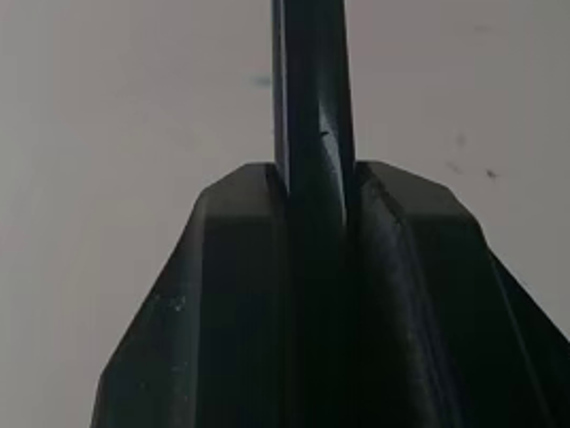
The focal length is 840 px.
The estimated depth of the marker @ [311, 41] from the camera is 3.9 in.
From the look of it, the point at [232, 284] is 2.7 in from the camera.
The 3D distance between the point at [420, 318] and the marker @ [311, 41] comes to 1.7 in.
In camera coordinates, the point at [105, 384] has a depth of 2.7 in.
From the look of it, the point at [277, 233] is 2.9 in from the camera.
The point at [388, 169] is at a depth of 3.6 in.
